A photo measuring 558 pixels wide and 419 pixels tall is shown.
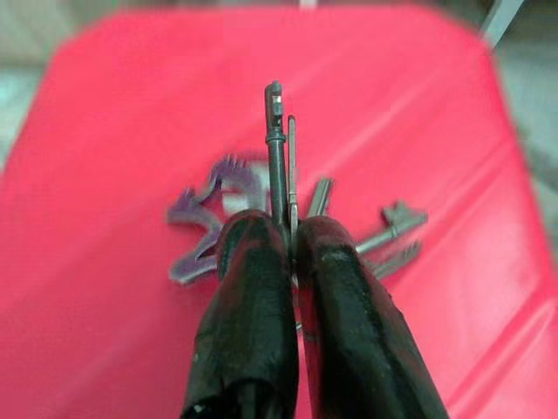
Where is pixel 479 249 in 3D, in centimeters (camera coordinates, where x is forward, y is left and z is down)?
(13.5, -7.7, 1.7)

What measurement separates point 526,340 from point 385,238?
2.24 inches

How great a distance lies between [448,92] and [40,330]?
202 millimetres

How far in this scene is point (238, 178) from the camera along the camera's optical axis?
0.150 metres

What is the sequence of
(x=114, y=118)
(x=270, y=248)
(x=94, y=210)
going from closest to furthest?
1. (x=270, y=248)
2. (x=94, y=210)
3. (x=114, y=118)

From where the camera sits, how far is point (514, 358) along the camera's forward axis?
0.387ft

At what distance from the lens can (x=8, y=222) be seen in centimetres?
15.3

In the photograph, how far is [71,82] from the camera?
188 mm

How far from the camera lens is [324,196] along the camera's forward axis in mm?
144

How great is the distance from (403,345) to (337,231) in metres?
0.030

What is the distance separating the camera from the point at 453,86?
172mm

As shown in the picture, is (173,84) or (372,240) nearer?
(372,240)

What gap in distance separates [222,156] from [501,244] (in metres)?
0.119

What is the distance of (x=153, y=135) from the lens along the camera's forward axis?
0.548 ft

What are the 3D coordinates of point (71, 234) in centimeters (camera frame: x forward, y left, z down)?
(14.8, 8.7, 1.2)

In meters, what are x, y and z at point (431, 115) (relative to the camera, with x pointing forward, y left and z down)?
(0.165, -0.071, -0.042)

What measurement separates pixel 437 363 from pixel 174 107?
156 millimetres

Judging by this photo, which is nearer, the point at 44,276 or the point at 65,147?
the point at 44,276

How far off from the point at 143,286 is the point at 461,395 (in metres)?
0.117

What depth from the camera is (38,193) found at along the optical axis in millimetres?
158

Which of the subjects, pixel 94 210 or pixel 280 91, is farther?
pixel 94 210

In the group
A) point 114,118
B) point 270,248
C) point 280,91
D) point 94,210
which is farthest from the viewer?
point 114,118

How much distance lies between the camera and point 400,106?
6.60 inches
